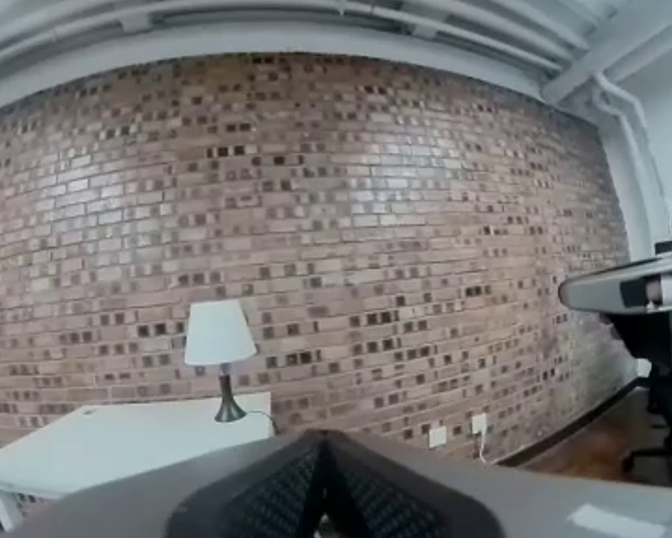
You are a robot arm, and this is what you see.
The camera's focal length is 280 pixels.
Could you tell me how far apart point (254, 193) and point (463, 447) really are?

Around 1.6 metres.

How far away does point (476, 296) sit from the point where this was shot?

Close to 1.3 metres.

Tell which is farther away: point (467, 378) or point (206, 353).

That's point (467, 378).

